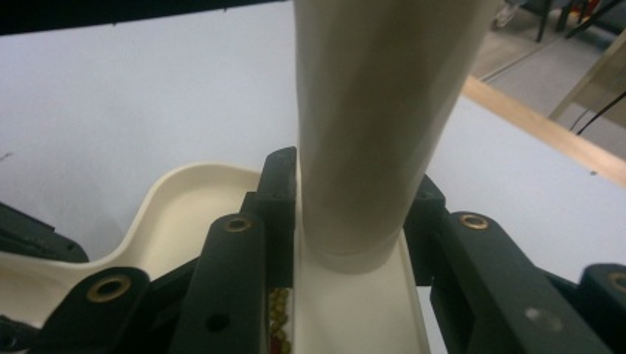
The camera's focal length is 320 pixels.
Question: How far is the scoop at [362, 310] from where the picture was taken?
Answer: Around 7.2 cm.

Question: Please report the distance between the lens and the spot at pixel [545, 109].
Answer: Maybe 173.3 cm.

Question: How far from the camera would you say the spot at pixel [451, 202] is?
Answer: Looks like 22.7 cm.

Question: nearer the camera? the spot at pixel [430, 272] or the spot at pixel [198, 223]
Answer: The spot at pixel [430, 272] is closer.

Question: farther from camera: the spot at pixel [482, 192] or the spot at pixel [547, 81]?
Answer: I'd go with the spot at pixel [547, 81].

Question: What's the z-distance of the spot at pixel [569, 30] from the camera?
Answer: I'd say 284.3 cm.

